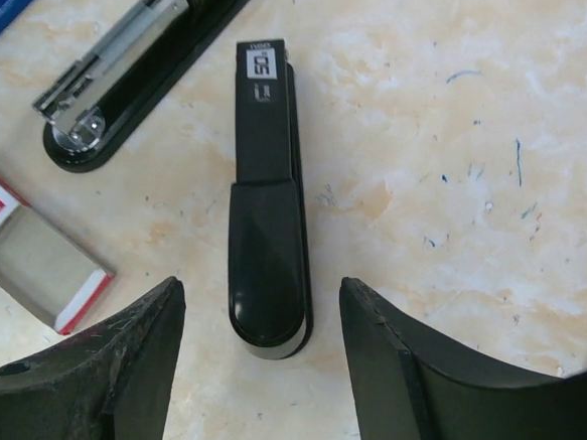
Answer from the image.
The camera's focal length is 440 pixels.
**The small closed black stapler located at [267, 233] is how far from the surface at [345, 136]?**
around 0.091 metres

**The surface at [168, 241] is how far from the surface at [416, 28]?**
around 0.178 metres

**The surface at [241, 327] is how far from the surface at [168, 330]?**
around 0.039 metres

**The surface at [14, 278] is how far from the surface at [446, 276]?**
around 0.223 metres

